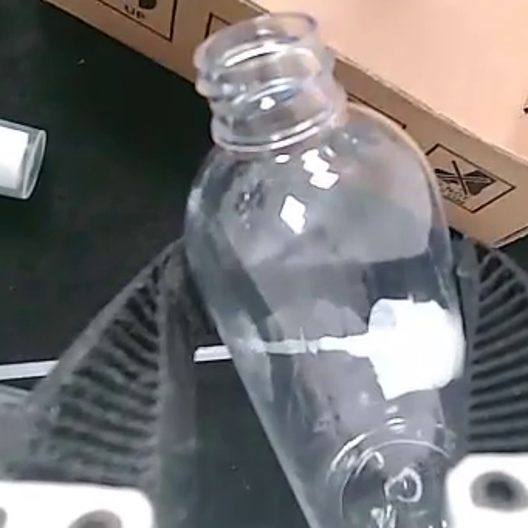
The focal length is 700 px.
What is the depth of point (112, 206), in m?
0.183
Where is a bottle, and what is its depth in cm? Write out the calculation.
Pixel: (332, 287)
Opposite edges: (204, 303), (452, 267)
Size in pixels = sqrt((452 - 204)^2 + (303 - 267)^2) = 251 px
True size: about 4.0 cm
Depth = focal length * true size / size in pixels = 700 * 4.0 / 251 = 11.2 cm
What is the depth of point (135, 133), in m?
0.192
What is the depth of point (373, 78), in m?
0.162
